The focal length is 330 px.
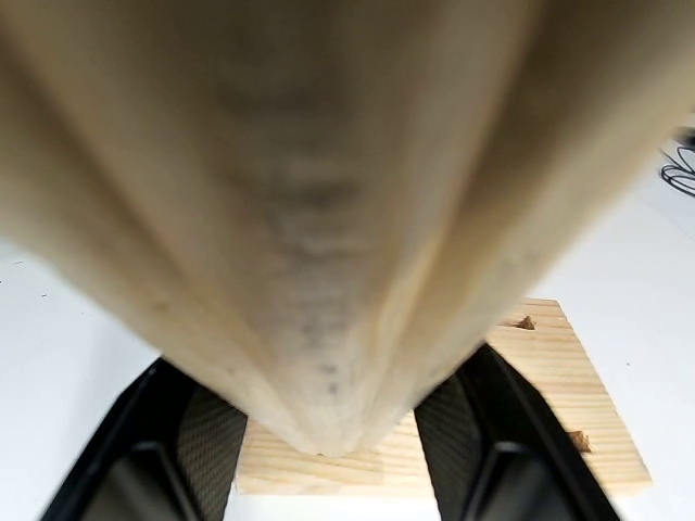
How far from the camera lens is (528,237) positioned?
0.063 m

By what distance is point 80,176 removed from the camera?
2.68 inches

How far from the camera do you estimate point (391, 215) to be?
0.056 metres

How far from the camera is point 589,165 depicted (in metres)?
0.063

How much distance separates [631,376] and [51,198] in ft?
1.146

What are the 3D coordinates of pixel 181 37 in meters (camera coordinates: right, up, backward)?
(-0.026, 0.040, -0.054)

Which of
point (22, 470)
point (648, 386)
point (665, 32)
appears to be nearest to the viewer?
point (665, 32)

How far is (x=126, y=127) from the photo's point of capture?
60 mm

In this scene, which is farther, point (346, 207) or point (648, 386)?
point (648, 386)

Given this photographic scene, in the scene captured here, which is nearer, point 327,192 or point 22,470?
point 327,192

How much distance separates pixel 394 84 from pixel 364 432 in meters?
0.072

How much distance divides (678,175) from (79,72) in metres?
0.726

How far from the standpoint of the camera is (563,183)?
61 mm

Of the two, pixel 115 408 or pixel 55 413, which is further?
pixel 55 413

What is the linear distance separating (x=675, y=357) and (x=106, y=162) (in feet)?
1.279

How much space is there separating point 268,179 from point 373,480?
9.5cm

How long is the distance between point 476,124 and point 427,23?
0.017 m

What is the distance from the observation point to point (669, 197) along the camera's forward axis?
44.7cm

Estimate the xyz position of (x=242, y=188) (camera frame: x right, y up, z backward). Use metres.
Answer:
(-0.017, 0.016, -0.058)

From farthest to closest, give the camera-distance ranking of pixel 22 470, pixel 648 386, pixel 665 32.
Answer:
pixel 648 386
pixel 22 470
pixel 665 32

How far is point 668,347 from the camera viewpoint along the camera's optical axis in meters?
0.272

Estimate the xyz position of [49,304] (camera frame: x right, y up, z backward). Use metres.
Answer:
(-0.203, -0.018, -0.231)

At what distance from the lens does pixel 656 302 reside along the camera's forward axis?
30.7 cm
